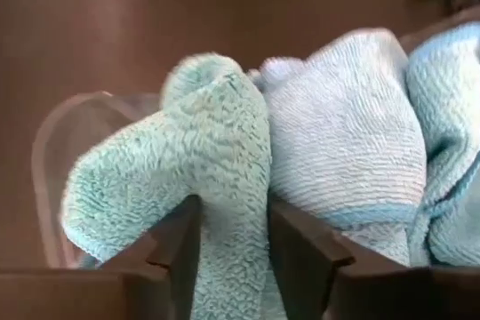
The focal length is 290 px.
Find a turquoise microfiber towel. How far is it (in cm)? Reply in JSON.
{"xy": [348, 145], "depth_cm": 9.5}
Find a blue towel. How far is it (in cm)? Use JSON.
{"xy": [447, 61], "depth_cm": 10.1}
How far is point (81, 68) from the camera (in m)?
0.24
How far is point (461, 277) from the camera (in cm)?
3.5
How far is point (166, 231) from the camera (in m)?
0.07
